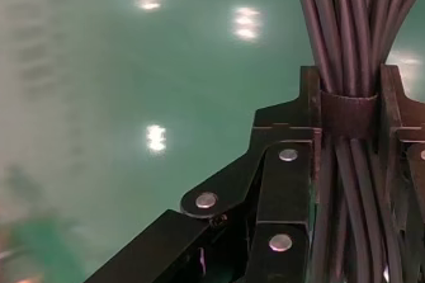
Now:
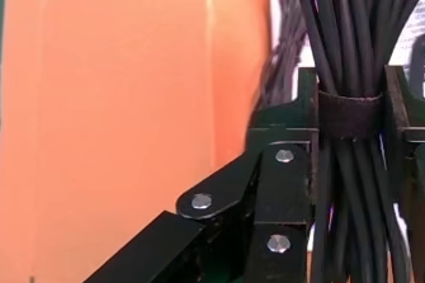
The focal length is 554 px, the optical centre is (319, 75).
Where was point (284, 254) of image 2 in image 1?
on the gripper
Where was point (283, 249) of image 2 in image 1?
on the gripper
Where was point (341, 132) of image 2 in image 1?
moved
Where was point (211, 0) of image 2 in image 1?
out of view
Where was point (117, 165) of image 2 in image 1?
out of view
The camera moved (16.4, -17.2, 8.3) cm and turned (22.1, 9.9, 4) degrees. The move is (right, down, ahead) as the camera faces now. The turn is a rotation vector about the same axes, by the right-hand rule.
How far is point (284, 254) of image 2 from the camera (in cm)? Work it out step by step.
In image 1: it moves with the camera, so can't triangulate
Estimated depth ≈ 9.2 cm
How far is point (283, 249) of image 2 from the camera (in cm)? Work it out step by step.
In image 1: it moves with the camera, so can't triangulate
Estimated depth ≈ 9.4 cm
